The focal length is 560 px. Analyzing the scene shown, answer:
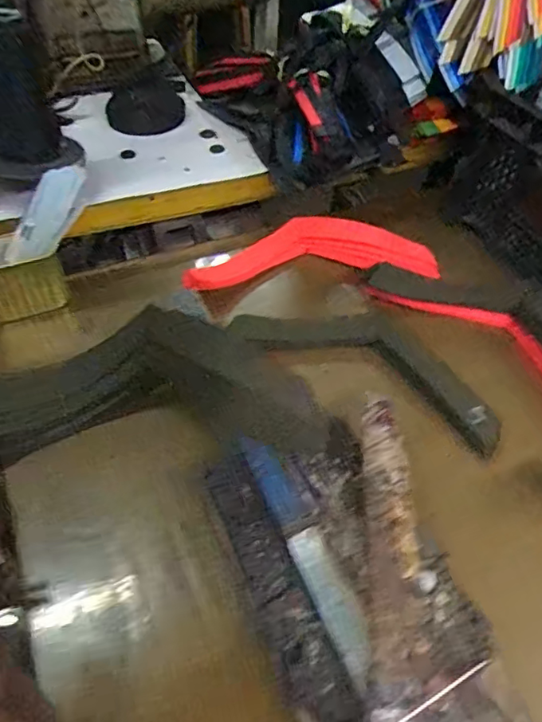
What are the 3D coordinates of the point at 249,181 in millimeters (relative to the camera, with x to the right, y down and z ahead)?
(-32, -260, 814)

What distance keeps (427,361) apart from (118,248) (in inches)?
18.78

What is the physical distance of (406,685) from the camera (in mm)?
358

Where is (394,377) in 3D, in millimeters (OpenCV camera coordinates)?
(139, 18, 633)

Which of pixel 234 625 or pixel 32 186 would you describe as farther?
pixel 32 186

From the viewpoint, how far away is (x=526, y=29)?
0.638 metres

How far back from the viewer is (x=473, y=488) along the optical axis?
547mm

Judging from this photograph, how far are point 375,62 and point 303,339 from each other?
41.8cm

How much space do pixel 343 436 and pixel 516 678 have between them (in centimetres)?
22.9

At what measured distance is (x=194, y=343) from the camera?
0.564 meters

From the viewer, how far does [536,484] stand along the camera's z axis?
539 millimetres

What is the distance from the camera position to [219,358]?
0.564 m

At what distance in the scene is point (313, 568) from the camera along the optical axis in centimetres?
42.7

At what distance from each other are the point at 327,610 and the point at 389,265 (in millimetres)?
463

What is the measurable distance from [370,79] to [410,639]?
724 mm

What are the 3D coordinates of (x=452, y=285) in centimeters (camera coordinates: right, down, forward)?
(23.4, -9.7, 72.5)

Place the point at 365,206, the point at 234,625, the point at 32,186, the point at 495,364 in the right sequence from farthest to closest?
the point at 365,206 → the point at 32,186 → the point at 495,364 → the point at 234,625

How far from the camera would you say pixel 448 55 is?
68.1 centimetres

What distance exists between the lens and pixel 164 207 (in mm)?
791

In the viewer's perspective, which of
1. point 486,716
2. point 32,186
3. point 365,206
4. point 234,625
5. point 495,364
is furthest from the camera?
point 365,206

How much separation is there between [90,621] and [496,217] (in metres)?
0.645

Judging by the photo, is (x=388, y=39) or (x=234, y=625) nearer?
(x=234, y=625)
